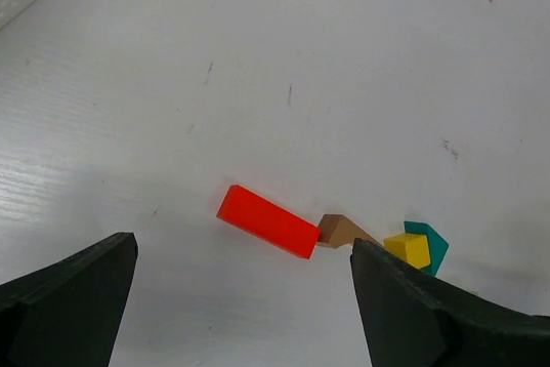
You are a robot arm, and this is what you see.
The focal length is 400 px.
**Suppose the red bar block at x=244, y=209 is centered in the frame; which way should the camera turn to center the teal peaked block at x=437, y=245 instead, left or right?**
right

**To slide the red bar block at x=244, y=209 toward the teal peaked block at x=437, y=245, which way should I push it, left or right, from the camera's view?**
right

